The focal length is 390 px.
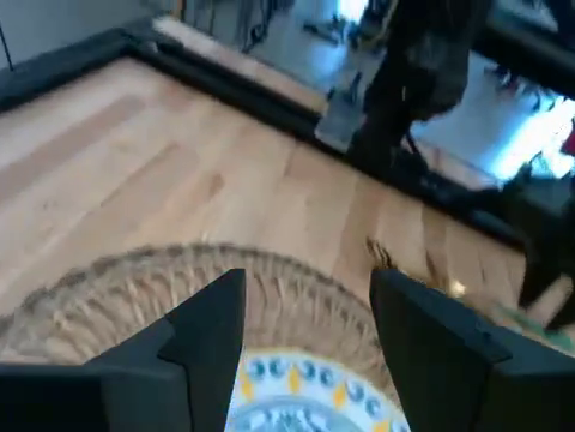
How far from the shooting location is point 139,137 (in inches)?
16.49

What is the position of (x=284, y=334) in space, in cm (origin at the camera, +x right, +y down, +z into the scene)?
(-0.3, 9.6, 31.6)

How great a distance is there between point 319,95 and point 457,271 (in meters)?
0.36

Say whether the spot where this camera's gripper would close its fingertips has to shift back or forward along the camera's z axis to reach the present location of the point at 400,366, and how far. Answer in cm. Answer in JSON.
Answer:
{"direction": "back", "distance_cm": 2.1}

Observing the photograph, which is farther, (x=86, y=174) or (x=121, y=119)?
(x=121, y=119)

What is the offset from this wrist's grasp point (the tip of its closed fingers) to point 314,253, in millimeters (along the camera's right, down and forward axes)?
(20, 19, 287)

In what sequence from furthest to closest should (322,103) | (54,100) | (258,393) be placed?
1. (322,103)
2. (54,100)
3. (258,393)

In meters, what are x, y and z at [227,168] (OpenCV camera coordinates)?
(-0.069, -0.053, 0.439)

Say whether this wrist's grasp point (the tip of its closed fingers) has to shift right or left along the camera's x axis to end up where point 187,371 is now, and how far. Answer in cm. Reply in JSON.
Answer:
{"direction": "left", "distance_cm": 2.2}

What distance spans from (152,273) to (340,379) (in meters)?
0.17

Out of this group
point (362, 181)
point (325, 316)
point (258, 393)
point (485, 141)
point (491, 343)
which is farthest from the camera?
point (485, 141)

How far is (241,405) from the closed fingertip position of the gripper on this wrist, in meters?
0.18

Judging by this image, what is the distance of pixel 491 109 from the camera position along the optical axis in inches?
124.11

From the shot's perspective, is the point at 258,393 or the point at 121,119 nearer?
the point at 258,393

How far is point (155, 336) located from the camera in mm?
65

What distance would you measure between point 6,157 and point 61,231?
0.10 m

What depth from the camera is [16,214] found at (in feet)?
0.98

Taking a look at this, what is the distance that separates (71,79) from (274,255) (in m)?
0.32

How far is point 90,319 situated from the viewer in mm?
262

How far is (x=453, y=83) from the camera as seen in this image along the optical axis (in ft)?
1.47

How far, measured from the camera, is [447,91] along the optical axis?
45.1cm

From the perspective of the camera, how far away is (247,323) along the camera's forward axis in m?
0.31

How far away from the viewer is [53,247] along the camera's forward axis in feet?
0.95

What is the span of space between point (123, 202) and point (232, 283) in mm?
292

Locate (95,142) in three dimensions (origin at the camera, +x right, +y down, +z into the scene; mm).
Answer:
(-196, -75, 388)

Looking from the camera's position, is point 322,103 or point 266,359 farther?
point 322,103

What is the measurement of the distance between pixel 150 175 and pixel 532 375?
0.38 m
